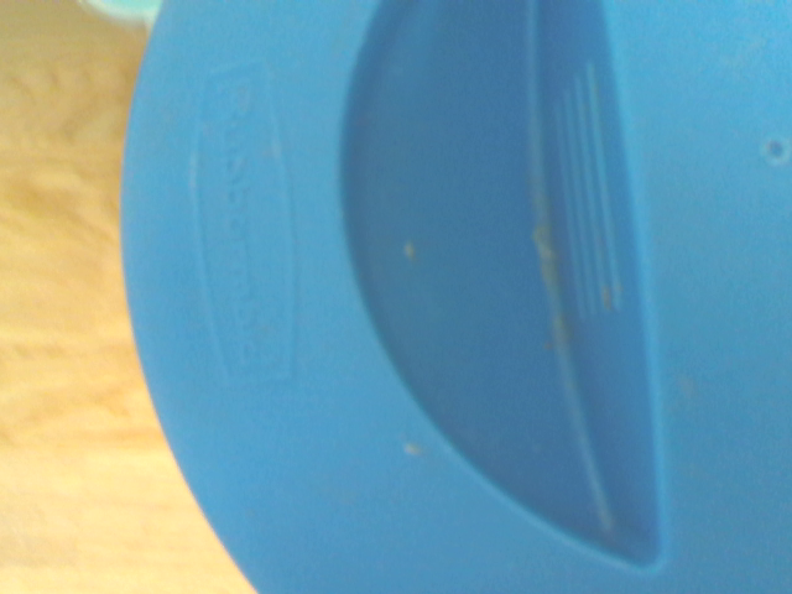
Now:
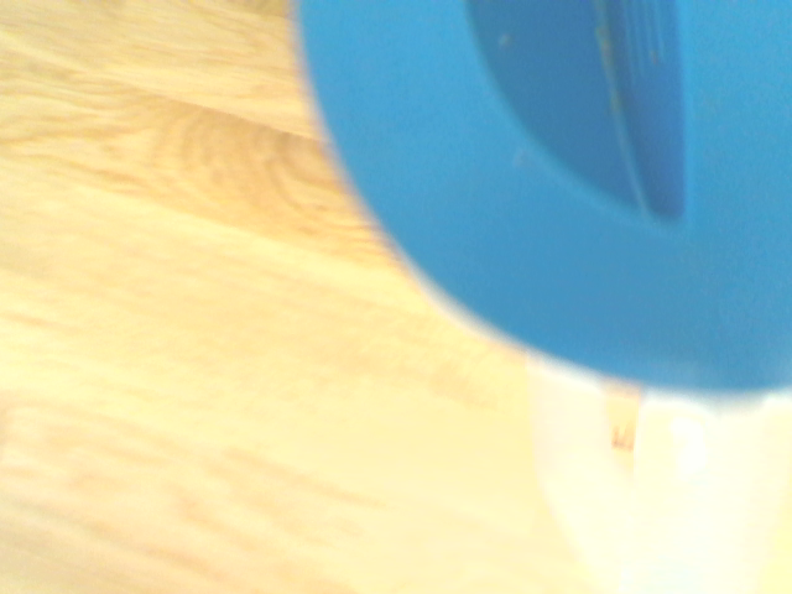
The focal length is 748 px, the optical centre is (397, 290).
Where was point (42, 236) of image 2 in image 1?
[68, 527]
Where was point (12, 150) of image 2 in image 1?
[18, 445]
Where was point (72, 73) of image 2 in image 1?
[65, 351]
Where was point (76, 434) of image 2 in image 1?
out of view
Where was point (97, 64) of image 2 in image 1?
[89, 336]
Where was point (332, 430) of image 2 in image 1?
out of view
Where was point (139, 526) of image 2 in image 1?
out of view
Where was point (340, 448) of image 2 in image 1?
out of view
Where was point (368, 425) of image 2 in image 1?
out of view
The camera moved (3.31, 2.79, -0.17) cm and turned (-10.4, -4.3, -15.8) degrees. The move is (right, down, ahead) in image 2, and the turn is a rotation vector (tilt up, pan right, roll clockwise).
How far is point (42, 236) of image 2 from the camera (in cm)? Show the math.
Match in image 1: (68, 527)
Lens distortion: small
Without the rotation = (68, 527) rotated by (10.4, 4.3, 15.8) degrees = (110, 297)
Disparity in x = 110 - 42 = 68 px
Pixels from centre = 110 - 397 = -287 px
Depth = (focal length * move right - pixels from centre * move ahead) / disparity = (748 * 3.31 - (-287) * (-0.17)) / 68 = (2475.88 - 48.79) / 68 = 2427.09 / 68 = 35.7 cm
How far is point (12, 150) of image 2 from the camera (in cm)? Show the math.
Match in image 1: (18, 445)
Lens distortion: small
Without the rotation = (18, 445) rotated by (10.4, 4.3, 15.8) degrees = (80, 210)
Disparity in x = 80 - 12 = 68 px
Pixels from centre = 80 - 397 = -317 px
Depth = (focal length * move right - pixels from centre * move ahead) / disparity = (748 * 3.31 - (-317) * (-0.17)) / 68 = (2475.88 - 53.89) / 68 = 2421.99 / 68 = 35.6 cm
